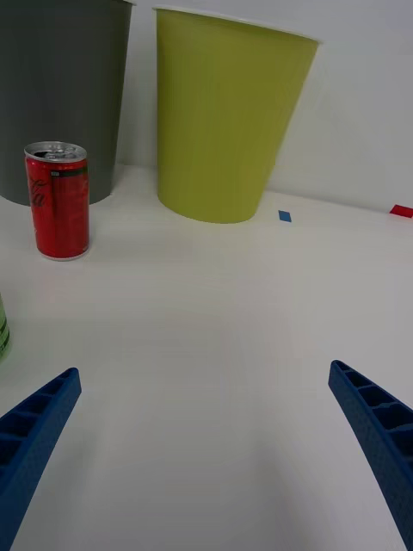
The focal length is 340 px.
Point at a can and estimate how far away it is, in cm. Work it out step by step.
Pixel: (59, 200)
Endpoints: (54, 141), (63, 258)
Apparent size = √((63 - 54)² + (258 - 141)²) = 117 px
Actual size ≈ 11.2 cm
Depth = focal length × actual size / apparent size = 340 × 11.2 / 117 = 32.5 cm
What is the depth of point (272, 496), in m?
0.20
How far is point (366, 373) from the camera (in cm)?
28.7
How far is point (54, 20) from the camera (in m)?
0.31
